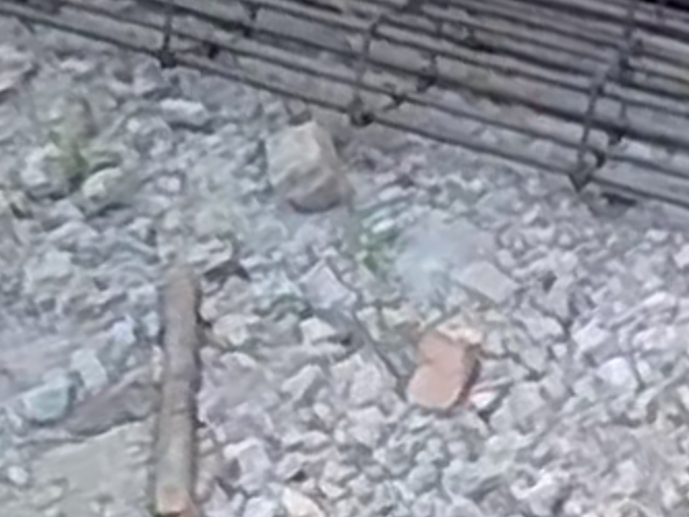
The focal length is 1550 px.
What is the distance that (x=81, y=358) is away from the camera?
1012 mm

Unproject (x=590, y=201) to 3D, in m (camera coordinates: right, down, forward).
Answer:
(0.192, -0.044, 1.199)

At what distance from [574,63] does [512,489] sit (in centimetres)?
54.5

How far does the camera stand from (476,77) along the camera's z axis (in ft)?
4.450

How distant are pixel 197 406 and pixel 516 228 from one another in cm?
31.0

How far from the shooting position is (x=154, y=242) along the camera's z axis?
114.3 cm

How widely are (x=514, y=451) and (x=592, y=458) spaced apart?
0.050 meters

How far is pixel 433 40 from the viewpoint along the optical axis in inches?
53.01

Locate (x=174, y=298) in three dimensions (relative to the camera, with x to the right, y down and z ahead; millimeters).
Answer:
(-117, 28, 1076)

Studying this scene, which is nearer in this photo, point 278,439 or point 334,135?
point 278,439

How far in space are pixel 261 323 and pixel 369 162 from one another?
213mm

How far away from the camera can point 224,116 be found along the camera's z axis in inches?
49.52

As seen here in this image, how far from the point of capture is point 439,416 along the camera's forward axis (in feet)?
3.287

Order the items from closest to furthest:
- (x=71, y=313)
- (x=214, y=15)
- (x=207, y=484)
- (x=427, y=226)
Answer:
(x=207, y=484) → (x=71, y=313) → (x=427, y=226) → (x=214, y=15)

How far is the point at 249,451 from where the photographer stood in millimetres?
957

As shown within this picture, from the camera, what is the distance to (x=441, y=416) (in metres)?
1.001

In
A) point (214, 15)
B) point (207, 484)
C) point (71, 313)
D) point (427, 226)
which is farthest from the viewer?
point (214, 15)

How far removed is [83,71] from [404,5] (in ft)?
0.934

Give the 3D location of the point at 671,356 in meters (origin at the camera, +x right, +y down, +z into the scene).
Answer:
(0.228, 0.069, 1.071)

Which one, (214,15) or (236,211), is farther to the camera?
(214,15)

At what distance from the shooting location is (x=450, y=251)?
1144mm

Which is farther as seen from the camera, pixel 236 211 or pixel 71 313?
pixel 236 211

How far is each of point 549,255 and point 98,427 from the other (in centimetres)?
36.5
